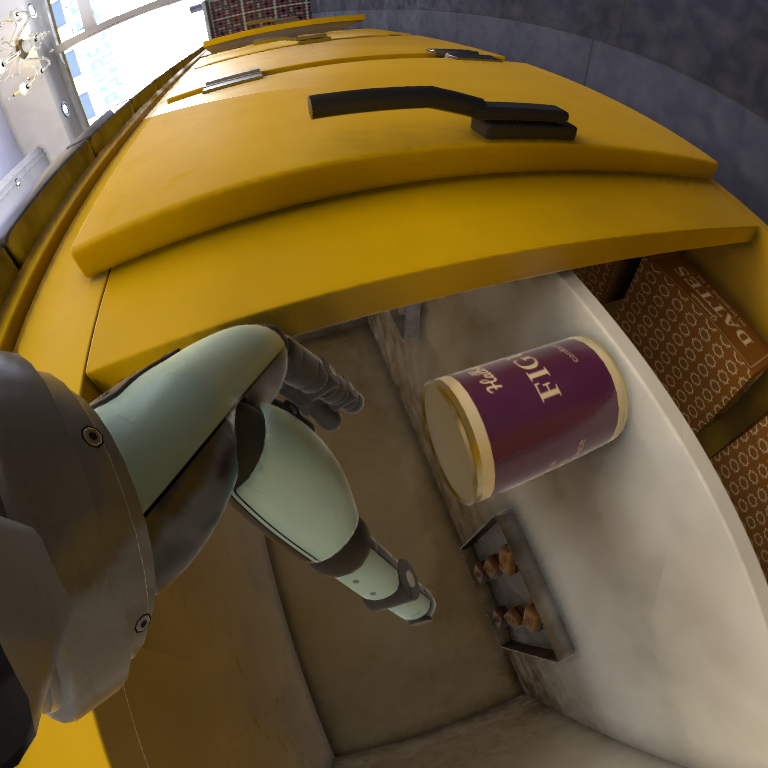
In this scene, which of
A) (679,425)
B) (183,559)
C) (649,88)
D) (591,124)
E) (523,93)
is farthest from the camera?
(649,88)

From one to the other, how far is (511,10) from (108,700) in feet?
4.192

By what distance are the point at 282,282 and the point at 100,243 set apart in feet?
0.450

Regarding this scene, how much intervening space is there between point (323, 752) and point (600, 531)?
61.9 centimetres

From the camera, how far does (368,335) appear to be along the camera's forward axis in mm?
1016

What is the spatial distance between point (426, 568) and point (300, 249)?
2.179 feet

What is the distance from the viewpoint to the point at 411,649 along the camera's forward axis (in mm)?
597

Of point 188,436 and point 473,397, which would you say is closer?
point 188,436

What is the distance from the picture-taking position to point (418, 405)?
747 millimetres

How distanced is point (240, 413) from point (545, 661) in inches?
22.27

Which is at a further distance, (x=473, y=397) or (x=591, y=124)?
(x=591, y=124)

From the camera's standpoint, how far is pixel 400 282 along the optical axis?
194 mm

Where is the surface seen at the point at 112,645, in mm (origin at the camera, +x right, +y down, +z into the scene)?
(-36, 34, 33)

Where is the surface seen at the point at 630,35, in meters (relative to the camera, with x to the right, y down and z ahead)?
(0.456, -0.644, 0.387)

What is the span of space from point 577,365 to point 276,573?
70.2cm

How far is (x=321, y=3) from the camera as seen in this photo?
6.248 feet

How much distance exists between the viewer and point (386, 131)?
0.787ft

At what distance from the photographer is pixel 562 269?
22.6 centimetres

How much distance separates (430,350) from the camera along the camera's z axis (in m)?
0.569

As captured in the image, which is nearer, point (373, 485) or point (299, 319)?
point (299, 319)

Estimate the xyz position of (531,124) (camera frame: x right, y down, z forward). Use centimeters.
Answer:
(11.0, -19.4, 22.6)

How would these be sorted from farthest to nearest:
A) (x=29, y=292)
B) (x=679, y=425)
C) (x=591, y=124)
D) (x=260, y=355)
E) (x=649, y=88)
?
(x=649, y=88) > (x=591, y=124) > (x=29, y=292) > (x=679, y=425) > (x=260, y=355)

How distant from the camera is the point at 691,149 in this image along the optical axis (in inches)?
11.51
